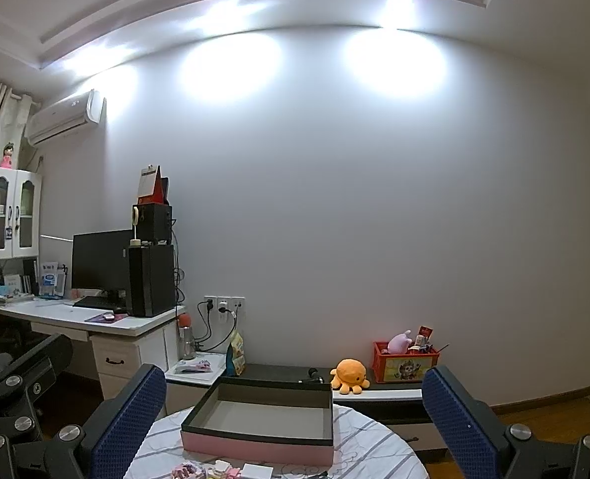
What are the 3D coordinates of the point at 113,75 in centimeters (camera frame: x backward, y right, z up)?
(-185.7, -140.6, 136.0)

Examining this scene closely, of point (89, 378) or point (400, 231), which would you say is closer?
point (400, 231)

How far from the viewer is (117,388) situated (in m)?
1.167

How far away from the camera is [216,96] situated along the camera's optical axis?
1.739 m

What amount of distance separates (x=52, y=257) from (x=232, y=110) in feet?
5.756

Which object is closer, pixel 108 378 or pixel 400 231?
pixel 108 378

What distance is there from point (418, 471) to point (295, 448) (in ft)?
0.722

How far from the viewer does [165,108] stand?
1.771 m

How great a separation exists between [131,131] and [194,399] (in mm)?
1731

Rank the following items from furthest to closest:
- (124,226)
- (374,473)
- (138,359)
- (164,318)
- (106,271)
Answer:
(124,226) > (106,271) > (164,318) > (138,359) > (374,473)

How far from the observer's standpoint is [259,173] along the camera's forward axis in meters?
1.687

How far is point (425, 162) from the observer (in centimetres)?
160.3

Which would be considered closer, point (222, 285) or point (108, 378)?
point (108, 378)

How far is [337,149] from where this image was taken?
165.2 centimetres

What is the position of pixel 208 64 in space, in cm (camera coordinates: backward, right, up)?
(-176.0, -56.6, 119.3)

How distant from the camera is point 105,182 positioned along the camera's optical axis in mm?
1799

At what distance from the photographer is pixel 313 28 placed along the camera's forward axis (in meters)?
1.705

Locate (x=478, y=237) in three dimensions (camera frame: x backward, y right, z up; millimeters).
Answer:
(-1554, 1065, 42)

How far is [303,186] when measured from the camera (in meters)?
1.660

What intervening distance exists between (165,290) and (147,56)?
1.759 meters

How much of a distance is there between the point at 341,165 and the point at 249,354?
118.4 cm

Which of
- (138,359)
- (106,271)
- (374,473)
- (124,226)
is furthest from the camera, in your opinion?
(124,226)

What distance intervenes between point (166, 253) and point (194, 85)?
111.1 cm
